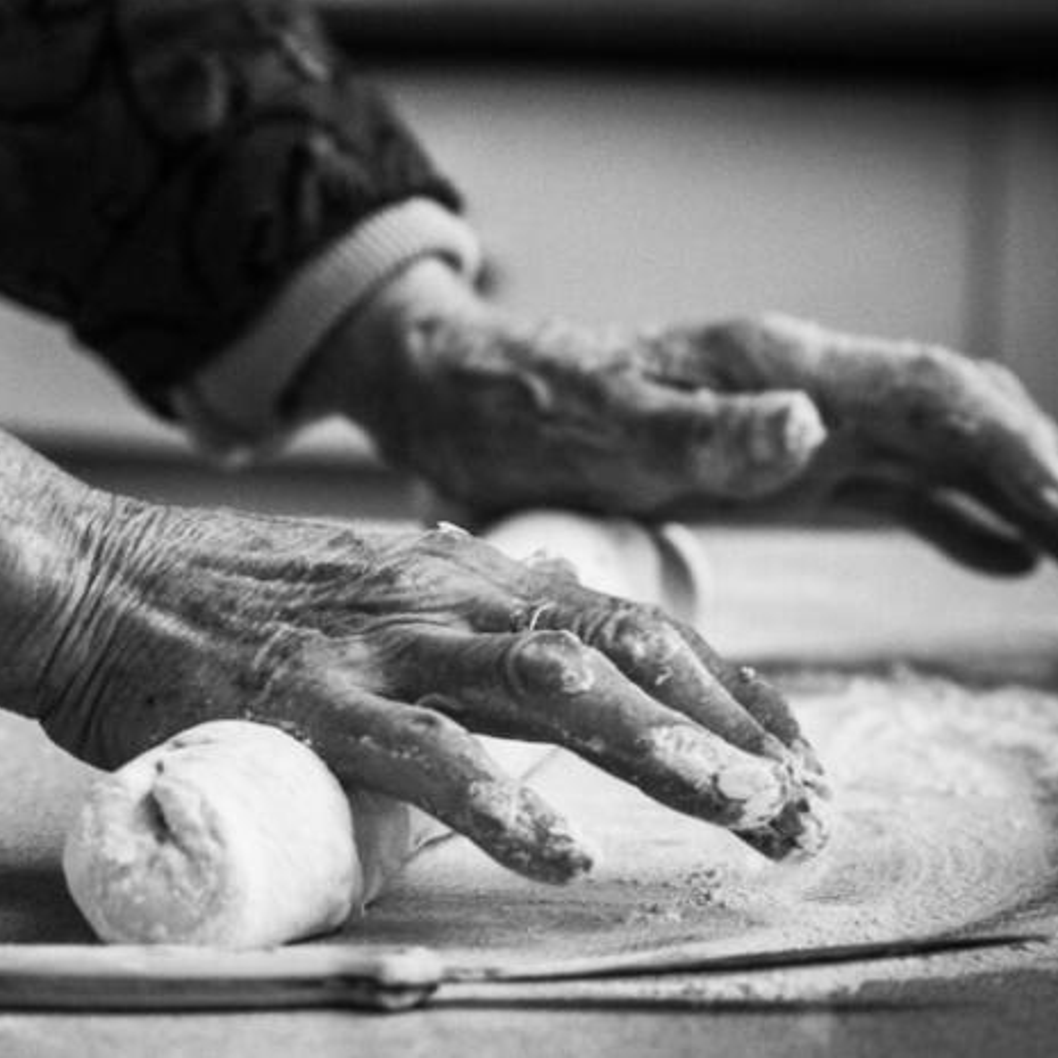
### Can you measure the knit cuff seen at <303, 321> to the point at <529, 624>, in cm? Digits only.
27

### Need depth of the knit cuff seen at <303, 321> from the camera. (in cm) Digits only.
108

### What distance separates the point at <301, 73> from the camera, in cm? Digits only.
109

